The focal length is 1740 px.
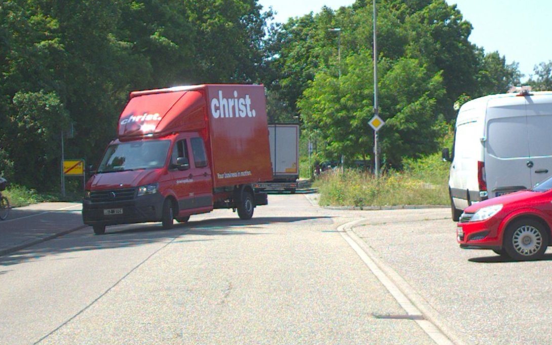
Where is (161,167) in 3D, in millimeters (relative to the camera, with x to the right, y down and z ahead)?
(-2635, -100, 39914)

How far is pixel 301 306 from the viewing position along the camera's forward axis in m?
18.5

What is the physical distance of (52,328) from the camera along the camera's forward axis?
53.5 feet

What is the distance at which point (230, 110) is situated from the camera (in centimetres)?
4244

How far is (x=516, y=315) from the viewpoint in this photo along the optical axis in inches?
679

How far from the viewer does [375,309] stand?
1830 cm

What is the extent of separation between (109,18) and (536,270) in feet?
180

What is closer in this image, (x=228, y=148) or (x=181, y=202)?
(x=181, y=202)

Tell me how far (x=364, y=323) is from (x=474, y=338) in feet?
5.67

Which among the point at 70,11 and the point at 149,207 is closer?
the point at 149,207

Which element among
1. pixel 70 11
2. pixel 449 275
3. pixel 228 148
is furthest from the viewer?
pixel 70 11

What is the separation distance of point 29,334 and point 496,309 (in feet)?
16.4

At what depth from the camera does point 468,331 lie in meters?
15.7

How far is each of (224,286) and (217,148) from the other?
832 inches

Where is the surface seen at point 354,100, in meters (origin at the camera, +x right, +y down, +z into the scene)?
(3.40, -3.14, 75.69)

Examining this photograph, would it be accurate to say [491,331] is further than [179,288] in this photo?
No

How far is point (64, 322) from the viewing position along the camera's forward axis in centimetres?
1689

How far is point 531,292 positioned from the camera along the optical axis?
19.6 metres

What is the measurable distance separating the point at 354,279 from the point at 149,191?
17.6 metres

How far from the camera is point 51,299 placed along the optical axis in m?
19.8

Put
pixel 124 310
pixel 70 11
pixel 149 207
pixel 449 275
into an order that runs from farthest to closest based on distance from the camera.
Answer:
1. pixel 70 11
2. pixel 149 207
3. pixel 449 275
4. pixel 124 310

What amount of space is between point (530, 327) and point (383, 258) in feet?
36.6

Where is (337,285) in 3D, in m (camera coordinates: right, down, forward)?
(0.75, 1.38, 21.21)
